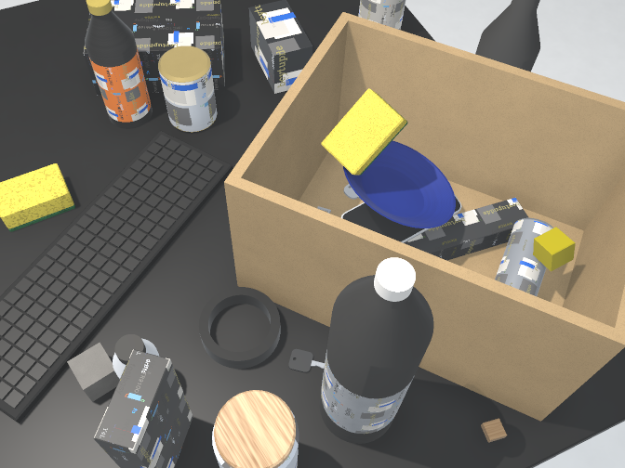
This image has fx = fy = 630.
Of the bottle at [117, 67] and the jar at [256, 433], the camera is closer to the jar.
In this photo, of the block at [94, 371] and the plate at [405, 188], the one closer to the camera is the block.
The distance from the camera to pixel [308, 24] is 1111 millimetres.
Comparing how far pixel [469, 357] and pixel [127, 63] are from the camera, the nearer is pixel [469, 357].
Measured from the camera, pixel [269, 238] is 687 millimetres away.
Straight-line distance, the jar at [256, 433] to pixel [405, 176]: 409 millimetres.
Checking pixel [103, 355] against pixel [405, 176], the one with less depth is pixel [103, 355].
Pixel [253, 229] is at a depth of 688 millimetres.
